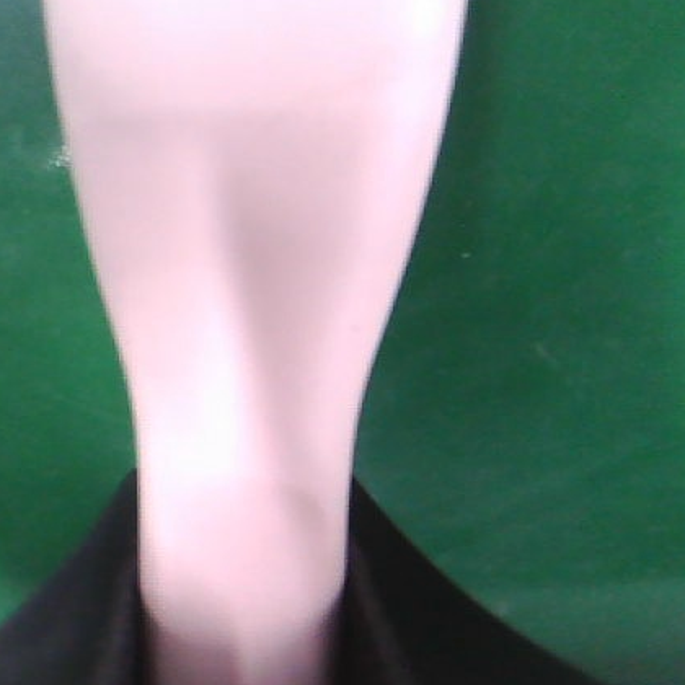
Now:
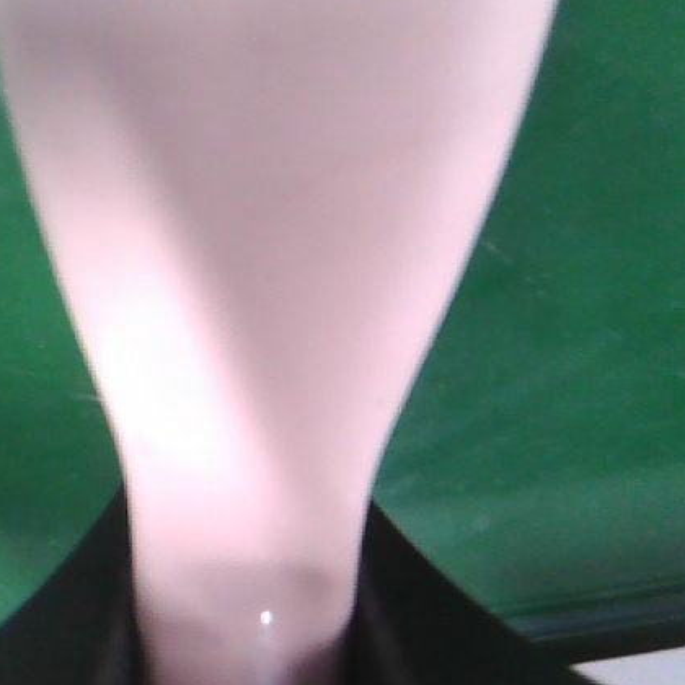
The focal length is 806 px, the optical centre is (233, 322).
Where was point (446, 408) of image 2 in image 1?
[484, 491]
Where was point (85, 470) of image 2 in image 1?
hidden
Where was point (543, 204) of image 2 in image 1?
[590, 316]
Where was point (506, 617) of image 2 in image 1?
out of view
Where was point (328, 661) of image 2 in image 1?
on the gripper
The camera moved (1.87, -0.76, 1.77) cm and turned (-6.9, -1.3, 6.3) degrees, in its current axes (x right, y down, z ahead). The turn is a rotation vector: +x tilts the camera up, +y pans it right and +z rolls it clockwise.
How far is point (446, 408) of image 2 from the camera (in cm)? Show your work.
Match in image 1: (484, 491)
Lens distortion: small
Without the rotation = (484, 491) rotated by (6.9, 1.3, -6.3) degrees = (512, 364)
Shift in x = 512 - 446 = 66 px
Pixels from centre = 512 - 233 = 279 px
Depth = (focal length * move right - pixels from centre * move ahead) / shift = (806 * 1.87 - 279 * 1.77) / 66 = (1507.22 - 493.83) / 66 = 1013.39 / 66 = 15.4 cm
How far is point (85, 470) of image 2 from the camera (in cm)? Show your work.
Match in image 1: hidden, so can't triangulate
Depth ≈ 16.1 cm
